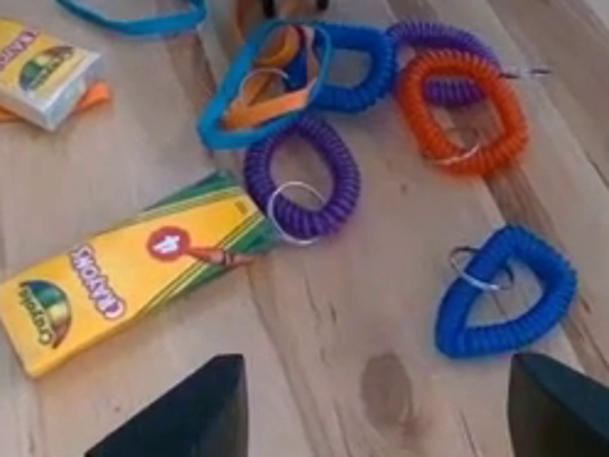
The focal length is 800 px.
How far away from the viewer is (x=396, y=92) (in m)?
0.325

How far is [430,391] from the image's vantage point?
261 millimetres

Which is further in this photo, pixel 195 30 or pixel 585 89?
pixel 195 30

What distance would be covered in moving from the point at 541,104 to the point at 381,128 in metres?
0.069

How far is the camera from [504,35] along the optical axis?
356 mm

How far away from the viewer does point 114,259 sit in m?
0.279

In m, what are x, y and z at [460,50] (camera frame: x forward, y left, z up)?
(0.346, -0.068, 0.077)

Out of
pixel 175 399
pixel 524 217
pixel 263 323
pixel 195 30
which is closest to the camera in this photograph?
pixel 175 399

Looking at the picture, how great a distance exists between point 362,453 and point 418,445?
18 millimetres

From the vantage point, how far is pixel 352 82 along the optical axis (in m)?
0.340

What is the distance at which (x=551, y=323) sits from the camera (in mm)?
266

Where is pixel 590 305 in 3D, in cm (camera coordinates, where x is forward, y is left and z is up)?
(27.7, -10.1, -2.7)

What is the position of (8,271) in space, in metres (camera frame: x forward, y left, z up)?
(0.293, 0.108, -0.016)

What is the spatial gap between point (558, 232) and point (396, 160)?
0.224 feet

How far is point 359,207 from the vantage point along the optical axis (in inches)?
11.97

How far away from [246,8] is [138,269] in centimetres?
15.2

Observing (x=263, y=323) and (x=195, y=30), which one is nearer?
(x=263, y=323)

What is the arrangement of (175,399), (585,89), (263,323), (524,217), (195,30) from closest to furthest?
(175,399), (263,323), (524,217), (585,89), (195,30)

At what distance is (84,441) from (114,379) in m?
0.022

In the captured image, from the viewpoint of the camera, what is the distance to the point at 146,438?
77 millimetres

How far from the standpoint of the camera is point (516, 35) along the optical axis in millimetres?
355
